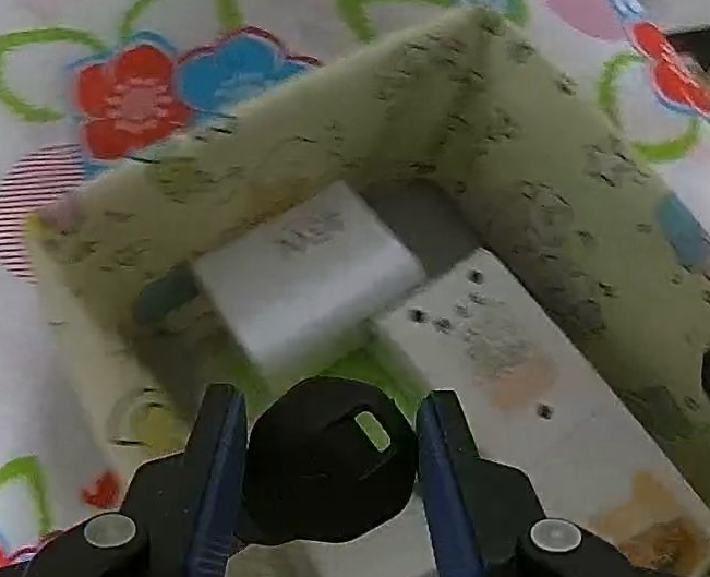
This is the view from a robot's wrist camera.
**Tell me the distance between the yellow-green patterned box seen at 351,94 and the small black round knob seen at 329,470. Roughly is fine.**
Approximately 11 centimeters.

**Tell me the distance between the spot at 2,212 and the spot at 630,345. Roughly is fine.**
Approximately 25 centimeters.

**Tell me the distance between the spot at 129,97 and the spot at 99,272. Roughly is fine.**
Approximately 13 centimeters.

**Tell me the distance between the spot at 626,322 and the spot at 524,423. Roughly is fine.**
Approximately 5 centimeters.

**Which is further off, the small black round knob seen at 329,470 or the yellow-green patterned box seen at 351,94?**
It would be the yellow-green patterned box.

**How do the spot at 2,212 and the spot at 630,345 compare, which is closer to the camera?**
The spot at 630,345 sits closer.

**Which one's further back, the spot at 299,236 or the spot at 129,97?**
The spot at 129,97, by depth.

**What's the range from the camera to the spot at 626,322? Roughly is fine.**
It's 20 centimeters away.

